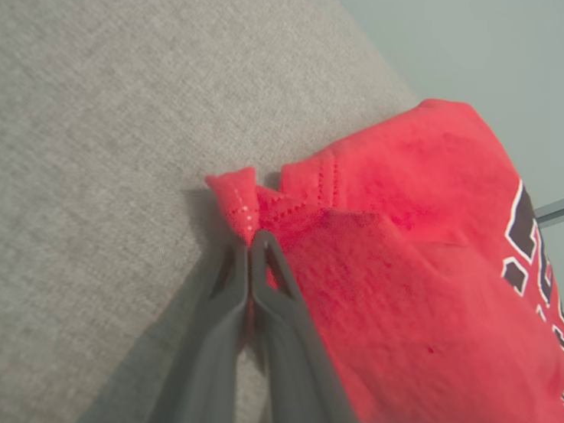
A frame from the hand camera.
<question>Estimate how far from the lens the point at [187, 144] is.
A. 21.7 centimetres
B. 43.2 centimetres
C. 86.1 centimetres
D. 10.9 centimetres</question>
<answer>D</answer>
<question>Can you tell me whether the point at [75, 343] or the point at [326, 76] is closer to the camera?
A. the point at [326, 76]
B. the point at [75, 343]</question>
<answer>B</answer>
<question>Are the camera and the point at [348, 313] less than 15 centimetres apart?
A. No
B. Yes</question>
<answer>B</answer>
<question>Estimate the distance from the camera to the point at [497, 285].
A. 12.7 centimetres
B. 17.8 centimetres</question>
<answer>A</answer>
<question>Next, the distance between the point at [187, 144] and the point at [157, 115]. (in cm)</question>
<answer>1.2 centimetres</answer>
<question>How far is the point at [157, 115] from me, looking through this camera?
A. 10.5 centimetres
B. 32.2 centimetres
C. 18.4 centimetres
D. 56.4 centimetres</question>
<answer>A</answer>
<question>Let me check the distance from the point at [75, 343] to the point at [326, 76].
A. 45.5 centimetres
B. 27.3 centimetres
C. 16.4 centimetres
D. 76.0 centimetres</question>
<answer>C</answer>
